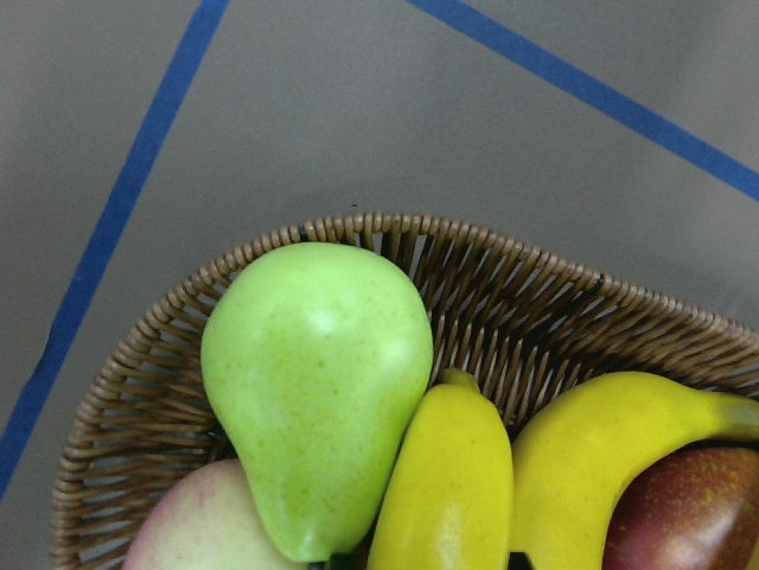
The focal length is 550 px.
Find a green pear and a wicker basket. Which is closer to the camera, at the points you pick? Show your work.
Green pear: at (317, 344), depth ≈ 15.2 cm
Wicker basket: at (534, 321), depth ≈ 20.8 cm
Comparison: 15.2 < 20.8
Closer: green pear
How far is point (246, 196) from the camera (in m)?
0.216
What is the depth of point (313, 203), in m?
0.218
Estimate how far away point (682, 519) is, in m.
0.178
